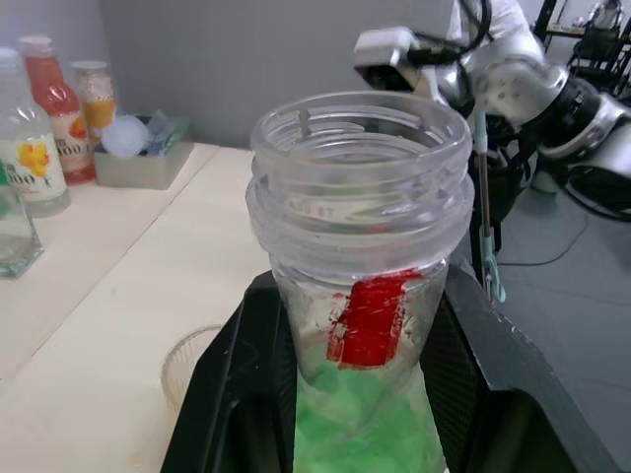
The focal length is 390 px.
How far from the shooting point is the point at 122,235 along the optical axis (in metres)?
0.498

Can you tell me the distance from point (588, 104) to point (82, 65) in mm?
672

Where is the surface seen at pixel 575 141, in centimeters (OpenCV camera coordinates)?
(21.9, -7.9, 32.3)

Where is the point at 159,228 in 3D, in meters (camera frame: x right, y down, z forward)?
(-0.209, -0.009, 0.518)

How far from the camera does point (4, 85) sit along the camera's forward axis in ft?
1.423

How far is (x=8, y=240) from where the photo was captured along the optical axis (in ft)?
1.280

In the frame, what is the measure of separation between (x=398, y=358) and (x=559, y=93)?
333mm

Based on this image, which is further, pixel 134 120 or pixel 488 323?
pixel 134 120

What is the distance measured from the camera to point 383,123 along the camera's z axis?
76mm

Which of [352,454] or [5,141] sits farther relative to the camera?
[5,141]

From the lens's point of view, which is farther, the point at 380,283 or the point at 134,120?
the point at 134,120

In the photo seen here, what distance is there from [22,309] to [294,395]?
1.419ft

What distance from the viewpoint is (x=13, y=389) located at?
12.52 inches

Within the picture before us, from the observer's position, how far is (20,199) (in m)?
0.399

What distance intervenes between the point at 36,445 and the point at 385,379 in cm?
33.2

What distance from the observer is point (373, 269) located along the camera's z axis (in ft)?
0.197

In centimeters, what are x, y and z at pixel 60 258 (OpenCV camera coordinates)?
(-30.1, 2.8, 45.3)

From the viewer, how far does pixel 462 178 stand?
62mm

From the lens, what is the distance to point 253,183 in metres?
0.063

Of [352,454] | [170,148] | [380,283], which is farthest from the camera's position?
[170,148]

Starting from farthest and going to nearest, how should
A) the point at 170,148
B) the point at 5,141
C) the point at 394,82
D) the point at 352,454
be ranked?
1. the point at 170,148
2. the point at 5,141
3. the point at 394,82
4. the point at 352,454

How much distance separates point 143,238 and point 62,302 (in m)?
0.123
